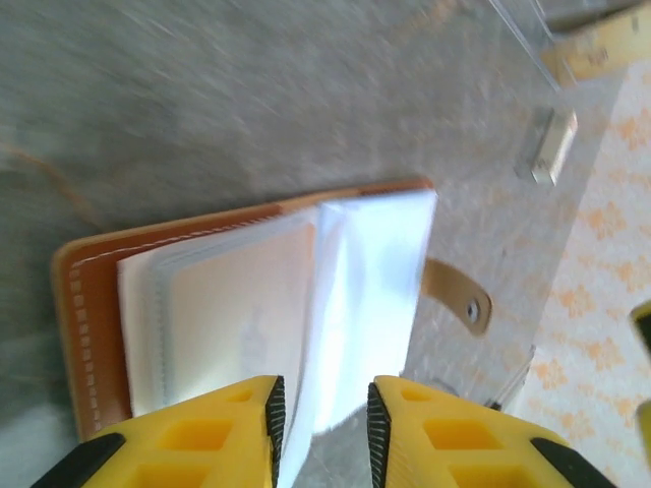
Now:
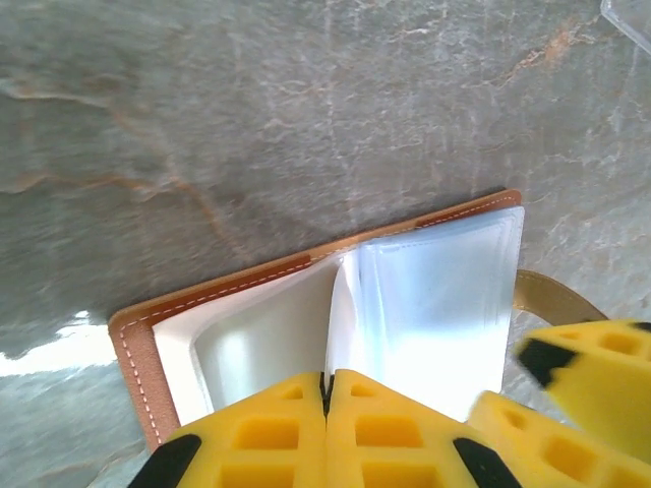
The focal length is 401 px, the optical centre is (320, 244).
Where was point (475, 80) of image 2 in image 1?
[374, 38]
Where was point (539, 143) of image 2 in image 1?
[430, 109]
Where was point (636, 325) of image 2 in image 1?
moved
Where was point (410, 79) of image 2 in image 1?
[311, 31]
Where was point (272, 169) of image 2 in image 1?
[155, 138]
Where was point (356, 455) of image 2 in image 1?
on the gripper
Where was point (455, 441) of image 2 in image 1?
on the gripper
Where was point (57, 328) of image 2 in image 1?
out of view
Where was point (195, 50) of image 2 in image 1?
out of view
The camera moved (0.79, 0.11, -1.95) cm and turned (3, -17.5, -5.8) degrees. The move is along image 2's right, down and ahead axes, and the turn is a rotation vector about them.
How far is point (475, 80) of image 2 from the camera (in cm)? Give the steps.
Match in image 1: (374, 38)
Lens distortion: small
With the camera's turn undone = (374, 38) rotated by (-3, 17.5, 5.8) degrees = (527, 58)
Disparity in x = 527 - 475 = 52 px
Pixels from centre = 527 - 320 = 207 px
Depth = (focal length * move right - pixels from centre * move ahead) / disparity = (401 * 0.79 - 207 * (-1.95)) / 52 = (316.79 - (-403.65)) / 52 = 720.44 / 52 = 13.9 cm
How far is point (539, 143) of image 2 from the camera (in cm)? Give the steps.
Match in image 1: (430, 109)
Lens distortion: small
With the camera's turn undone = (430, 109) rotated by (-3, 17.5, 5.8) degrees = (590, 134)
Disparity in x = 590 - 539 = 51 px
Pixels from centre = 590 - 320 = 270 px
Depth = (focal length * move right - pixels from centre * move ahead) / disparity = (401 * 0.79 - 270 * (-1.95)) / 51 = (316.79 - (-526.5)) / 51 = 843.29 / 51 = 16.5 cm
